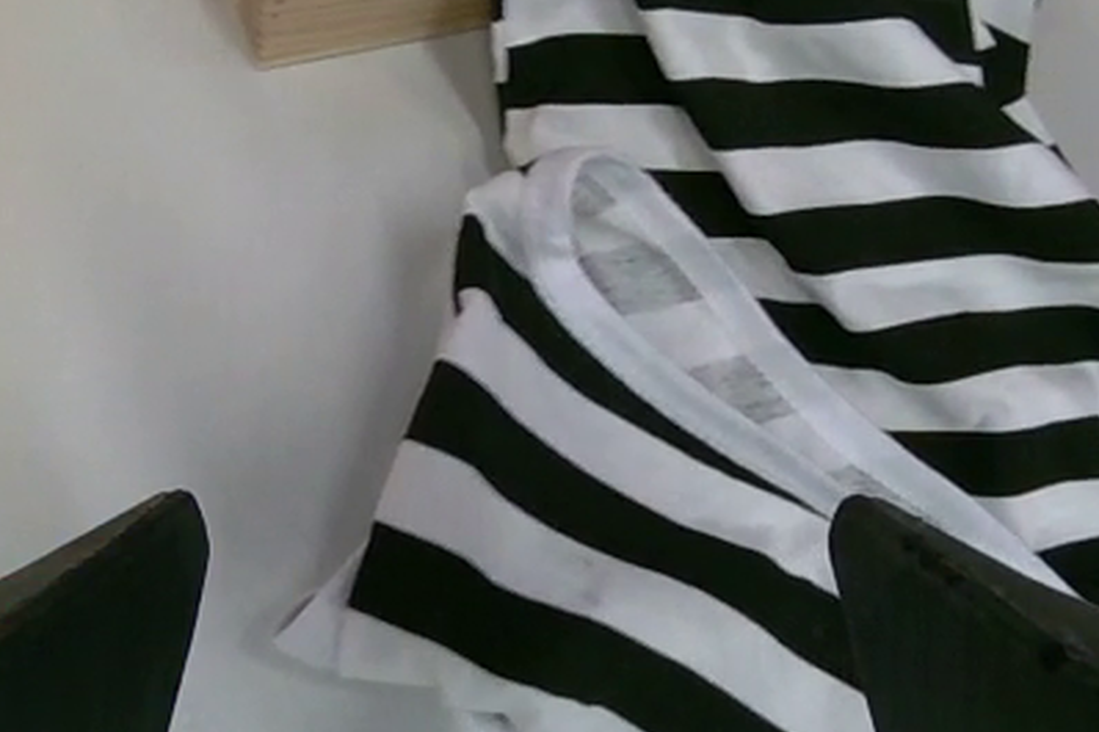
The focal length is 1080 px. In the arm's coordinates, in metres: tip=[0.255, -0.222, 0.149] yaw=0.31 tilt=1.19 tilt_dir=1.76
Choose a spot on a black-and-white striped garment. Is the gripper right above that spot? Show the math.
Black-and-white striped garment: pixel (791, 263)
Spot straight below the gripper: (413, 601)
Offset right in the picture ≈ 0.107 m
Offset up in the picture ≈ 0.101 m
Picture right, in the arm's axes = (cos(yaw), sin(yaw)) = (cos(0.31), sin(0.31)) = (0.952, 0.305)
Picture up, in the arm's axes = (-sin(yaw), cos(yaw)) = (-0.305, 0.952)
Move = offset right * picture right + offset up * picture up = 0.107 * (0.952, 0.305) + 0.101 * (-0.305, 0.952) = (0.071, 0.129) m
Goal = tip + move = (0.255, -0.222) + (0.071, 0.129) = (0.326, -0.093) m
Distance to move = sqrt(0.071^2 + 0.129^2) = 0.147 m
Lined up (within 0.02 m)? 0.147 >= 0.02, so no
